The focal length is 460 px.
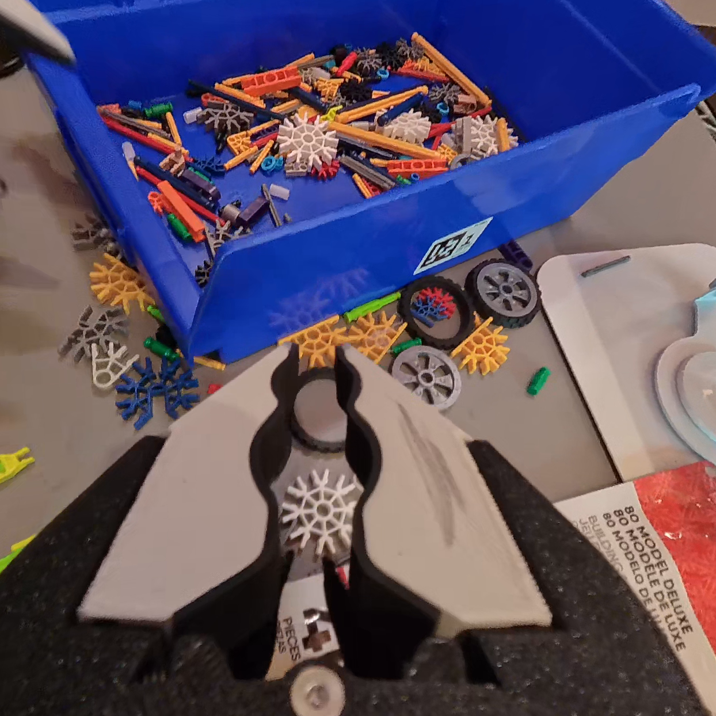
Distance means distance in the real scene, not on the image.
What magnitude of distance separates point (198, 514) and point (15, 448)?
6.70 inches

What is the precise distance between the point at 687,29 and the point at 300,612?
335 mm

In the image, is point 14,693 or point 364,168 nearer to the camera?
point 14,693

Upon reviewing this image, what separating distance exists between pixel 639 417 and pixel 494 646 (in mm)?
255

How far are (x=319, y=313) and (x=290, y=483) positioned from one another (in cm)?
8.5

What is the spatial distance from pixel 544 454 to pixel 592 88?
0.720ft

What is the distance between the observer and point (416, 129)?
323 mm

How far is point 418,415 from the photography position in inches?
4.07

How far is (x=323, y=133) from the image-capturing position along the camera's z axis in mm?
308

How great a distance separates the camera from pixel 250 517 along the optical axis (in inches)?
2.93

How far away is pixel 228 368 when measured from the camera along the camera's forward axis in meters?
0.231

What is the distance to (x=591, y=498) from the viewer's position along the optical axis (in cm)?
23.8

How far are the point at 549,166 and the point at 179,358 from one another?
19.3 cm

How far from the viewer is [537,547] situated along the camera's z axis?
0.240 ft

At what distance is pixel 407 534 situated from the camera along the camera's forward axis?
0.242 ft

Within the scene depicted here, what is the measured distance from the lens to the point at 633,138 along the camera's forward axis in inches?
9.98

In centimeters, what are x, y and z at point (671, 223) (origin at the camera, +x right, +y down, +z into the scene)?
(22.3, -9.4, 36.5)

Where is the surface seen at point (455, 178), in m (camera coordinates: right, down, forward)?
(0.034, -0.065, 0.182)

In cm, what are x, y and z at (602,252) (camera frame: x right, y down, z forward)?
(15.9, -6.6, 32.9)
